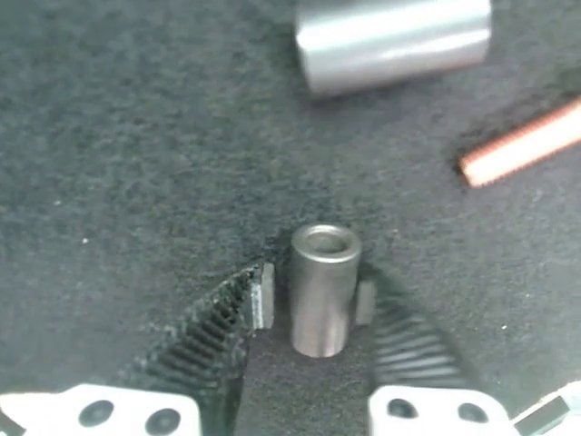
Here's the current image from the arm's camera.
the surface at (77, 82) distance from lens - 9.8 cm.
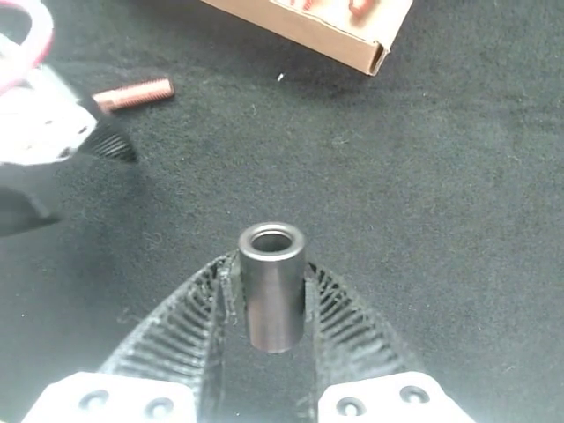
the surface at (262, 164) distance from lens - 21.7 cm.
